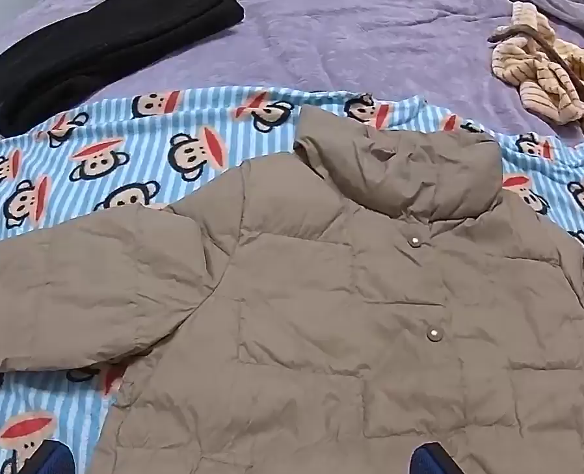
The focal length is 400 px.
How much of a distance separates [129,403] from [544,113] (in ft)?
2.434

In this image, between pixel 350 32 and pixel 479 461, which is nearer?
pixel 479 461

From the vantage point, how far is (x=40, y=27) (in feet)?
2.462

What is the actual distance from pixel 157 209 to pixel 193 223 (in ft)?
0.241

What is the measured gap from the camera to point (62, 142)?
0.485 m

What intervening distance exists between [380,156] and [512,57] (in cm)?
50.0

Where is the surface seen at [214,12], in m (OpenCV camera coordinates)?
(-0.120, -0.411, 0.633)

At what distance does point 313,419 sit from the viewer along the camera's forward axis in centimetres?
27.1

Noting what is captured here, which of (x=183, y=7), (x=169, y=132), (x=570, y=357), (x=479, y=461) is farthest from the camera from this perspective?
(x=183, y=7)

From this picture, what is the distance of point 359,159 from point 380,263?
0.105 m

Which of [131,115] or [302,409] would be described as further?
[131,115]

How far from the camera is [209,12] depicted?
62.8cm

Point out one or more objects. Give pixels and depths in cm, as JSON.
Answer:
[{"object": "purple bedspread", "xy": [333, 15], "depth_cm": 72.6}, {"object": "tan puffer jacket", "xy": [301, 353], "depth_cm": 30.4}, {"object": "folded black garment", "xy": [106, 47], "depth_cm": 55.5}]

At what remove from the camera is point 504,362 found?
1.033 ft

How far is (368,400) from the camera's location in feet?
0.935

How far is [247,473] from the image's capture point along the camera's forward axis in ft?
0.790

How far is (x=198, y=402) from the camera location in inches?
10.78

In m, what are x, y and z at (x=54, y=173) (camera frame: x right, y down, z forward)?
(-0.295, -0.096, 0.445)
